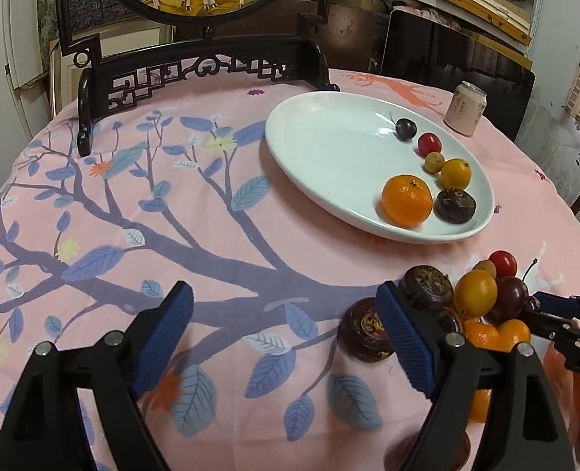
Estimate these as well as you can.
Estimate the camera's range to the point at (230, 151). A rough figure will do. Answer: around 26 cm
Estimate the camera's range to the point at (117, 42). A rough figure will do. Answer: around 72 cm
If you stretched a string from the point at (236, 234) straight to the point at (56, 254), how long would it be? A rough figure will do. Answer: around 16 cm
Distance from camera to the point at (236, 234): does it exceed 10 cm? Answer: yes
